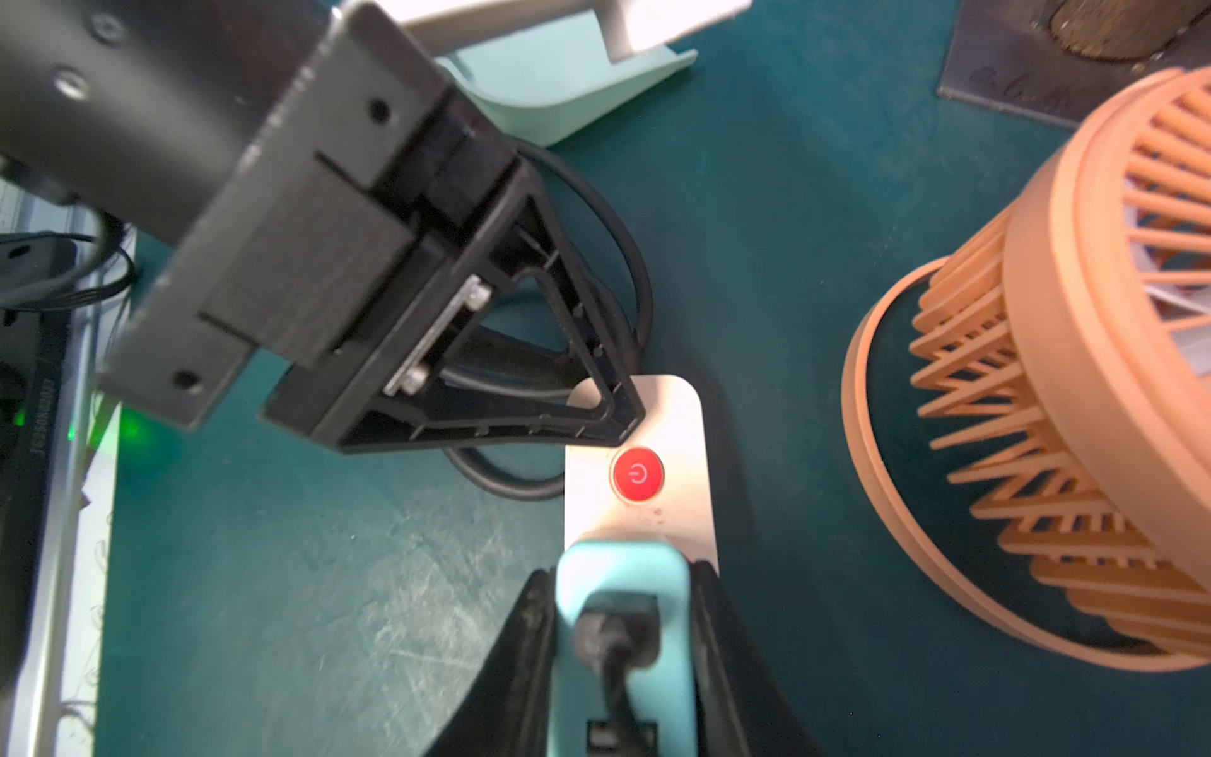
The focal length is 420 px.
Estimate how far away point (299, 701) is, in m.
0.147
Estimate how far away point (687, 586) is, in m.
0.083
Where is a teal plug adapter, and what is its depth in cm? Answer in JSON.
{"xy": [622, 560], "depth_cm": 8.3}
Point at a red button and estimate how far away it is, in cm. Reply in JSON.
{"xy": [637, 473], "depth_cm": 13.7}
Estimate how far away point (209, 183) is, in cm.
7.7
